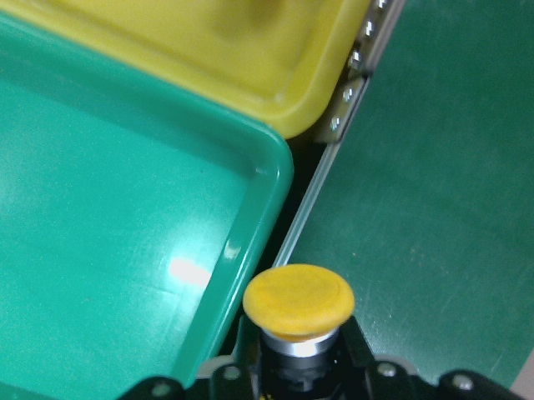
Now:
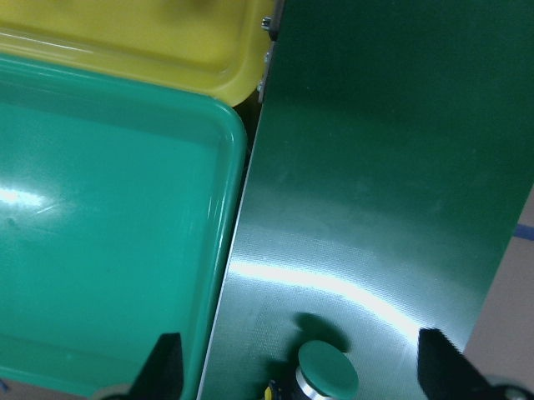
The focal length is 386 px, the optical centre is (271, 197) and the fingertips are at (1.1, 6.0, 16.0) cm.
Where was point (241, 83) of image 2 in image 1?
[299, 116]
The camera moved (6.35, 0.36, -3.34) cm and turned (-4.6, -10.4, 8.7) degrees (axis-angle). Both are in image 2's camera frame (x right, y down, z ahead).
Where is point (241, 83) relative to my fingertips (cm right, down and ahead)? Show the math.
Match in image 1: (299, 116)
Lens distortion: small
Corrected for the turn = (299, 116) rotated by (4.6, 10.4, -8.7) degrees = (356, 71)
Shift in x = 356 − 241 = 115 px
Pixels from centre = 356 − 271 = 85 px
Depth = (focal length × move right − pixels from centre × move ahead) / shift = (386 × 6.35 − 85 × (-3.34)) / 115 = (2451.1 − (-283.9)) / 115 = 2735 / 115 = 23.8 cm
Right of the camera = (x − centre x) × depth / focal length = (241 − 271) × 23.8 / 386 = -1.8 cm
Down from the camera = (y − centre y) × depth / focal length = (83 − 197) × 23.8 / 386 = -7.0 cm
Offset = (right, down, depth) − fingertips = (-1.8, -7.0, 23.8) − (1.1, 6.0, 16.0) = (-2.9, -13.0, 7.8) cm
Would closing now pinch that exact spot? no
